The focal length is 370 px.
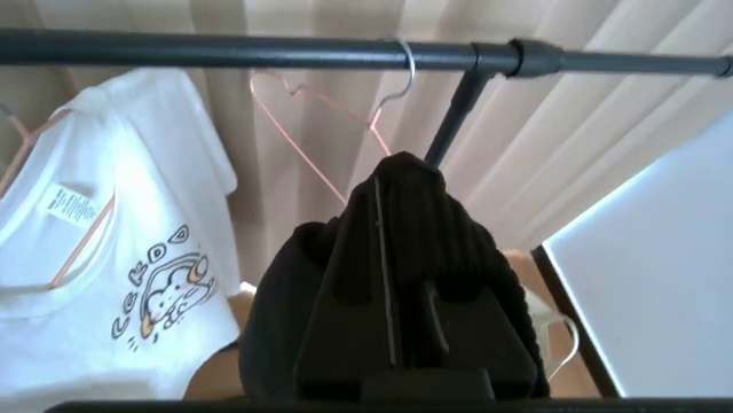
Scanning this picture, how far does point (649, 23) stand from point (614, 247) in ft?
3.023

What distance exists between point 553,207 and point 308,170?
92.9 centimetres

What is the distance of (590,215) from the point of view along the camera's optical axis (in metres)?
1.442

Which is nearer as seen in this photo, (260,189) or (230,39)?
(230,39)

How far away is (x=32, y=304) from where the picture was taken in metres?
0.331

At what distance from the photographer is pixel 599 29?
0.659 metres

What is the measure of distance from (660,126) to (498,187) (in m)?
0.462

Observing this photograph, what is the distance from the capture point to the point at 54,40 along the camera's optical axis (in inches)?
9.32

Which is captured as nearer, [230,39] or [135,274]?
[230,39]

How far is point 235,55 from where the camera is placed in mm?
264

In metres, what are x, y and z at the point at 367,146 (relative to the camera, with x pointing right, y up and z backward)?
(0.007, 0.119, -0.756)

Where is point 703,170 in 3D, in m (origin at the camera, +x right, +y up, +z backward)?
(0.987, 0.102, -1.079)

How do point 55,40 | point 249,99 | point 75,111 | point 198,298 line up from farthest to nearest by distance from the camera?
point 198,298 → point 249,99 → point 75,111 → point 55,40

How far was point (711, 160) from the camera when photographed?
1.059 metres

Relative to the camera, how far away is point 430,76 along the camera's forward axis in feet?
2.334

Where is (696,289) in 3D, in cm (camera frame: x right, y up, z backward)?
(99.8, -25.2, -111.3)

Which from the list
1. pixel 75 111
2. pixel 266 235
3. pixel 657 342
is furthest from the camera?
pixel 657 342

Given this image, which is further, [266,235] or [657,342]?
[657,342]

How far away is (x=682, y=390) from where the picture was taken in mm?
1172

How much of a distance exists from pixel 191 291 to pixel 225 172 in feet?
0.737

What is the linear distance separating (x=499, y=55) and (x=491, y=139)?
1.955 ft

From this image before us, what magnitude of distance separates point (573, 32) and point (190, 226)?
0.724 m

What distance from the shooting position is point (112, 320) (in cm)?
48.0
